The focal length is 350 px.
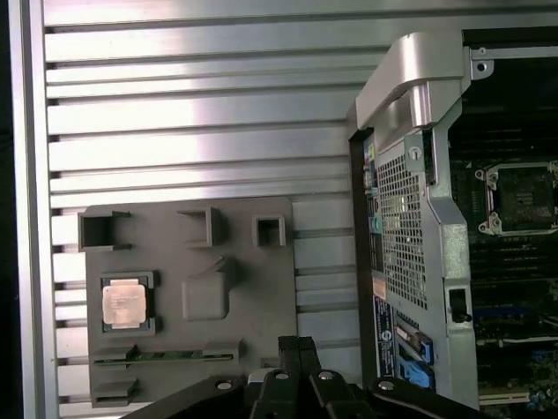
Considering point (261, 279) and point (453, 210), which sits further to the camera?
point (261, 279)

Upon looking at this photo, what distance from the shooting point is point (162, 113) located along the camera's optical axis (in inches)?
14.91

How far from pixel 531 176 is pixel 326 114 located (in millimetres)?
223

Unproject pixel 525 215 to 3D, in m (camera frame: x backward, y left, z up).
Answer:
(-0.361, -0.256, -0.006)

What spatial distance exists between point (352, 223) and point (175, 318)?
212mm

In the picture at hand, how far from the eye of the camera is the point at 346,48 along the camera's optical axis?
0.39 m

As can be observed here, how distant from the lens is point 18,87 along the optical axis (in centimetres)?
37.4

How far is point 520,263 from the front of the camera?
36.0 cm

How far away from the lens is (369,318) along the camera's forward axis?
35.9 cm

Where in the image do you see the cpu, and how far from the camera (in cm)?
[125, 303], 34.7 cm

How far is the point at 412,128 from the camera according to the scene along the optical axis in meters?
0.24

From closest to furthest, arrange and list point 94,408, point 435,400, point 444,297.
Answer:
point 435,400
point 444,297
point 94,408

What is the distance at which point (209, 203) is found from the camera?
372 millimetres

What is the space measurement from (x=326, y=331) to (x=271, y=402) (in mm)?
297

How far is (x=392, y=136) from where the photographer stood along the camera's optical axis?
28.4 centimetres

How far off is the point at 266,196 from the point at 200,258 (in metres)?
0.10

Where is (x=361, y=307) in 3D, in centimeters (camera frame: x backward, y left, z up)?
(-35.9, -8.5, -10.1)

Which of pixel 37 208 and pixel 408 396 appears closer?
pixel 408 396
